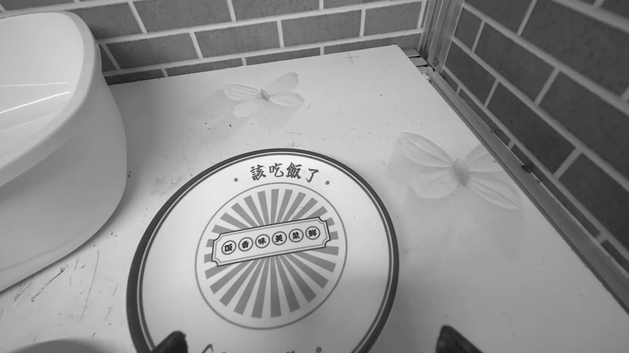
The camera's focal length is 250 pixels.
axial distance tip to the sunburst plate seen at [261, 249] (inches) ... 3.7
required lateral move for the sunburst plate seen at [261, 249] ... left
